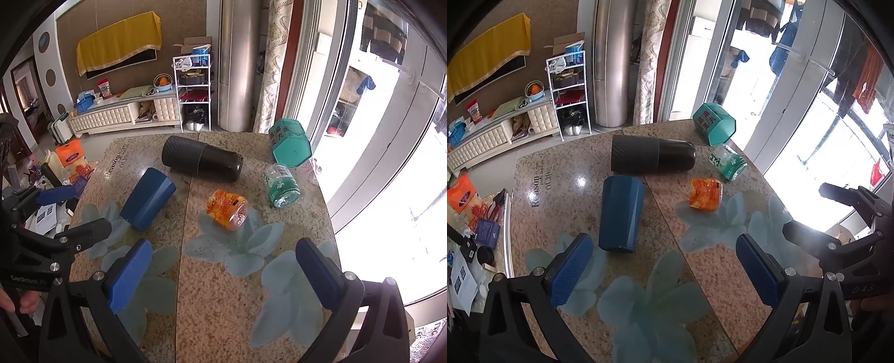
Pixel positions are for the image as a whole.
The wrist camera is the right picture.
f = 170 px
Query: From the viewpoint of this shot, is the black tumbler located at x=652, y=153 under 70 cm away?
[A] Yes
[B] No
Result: A
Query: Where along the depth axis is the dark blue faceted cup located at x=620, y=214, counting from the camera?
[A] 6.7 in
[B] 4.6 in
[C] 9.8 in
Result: C
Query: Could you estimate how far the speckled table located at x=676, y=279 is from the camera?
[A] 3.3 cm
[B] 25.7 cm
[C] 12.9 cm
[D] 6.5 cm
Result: B
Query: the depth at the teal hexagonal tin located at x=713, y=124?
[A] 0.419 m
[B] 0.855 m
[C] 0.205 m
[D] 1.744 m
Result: A
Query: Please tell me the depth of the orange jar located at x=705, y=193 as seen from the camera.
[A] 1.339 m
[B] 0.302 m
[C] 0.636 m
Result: B
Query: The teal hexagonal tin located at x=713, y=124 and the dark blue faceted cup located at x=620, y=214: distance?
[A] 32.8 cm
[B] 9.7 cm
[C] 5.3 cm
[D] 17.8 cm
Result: A
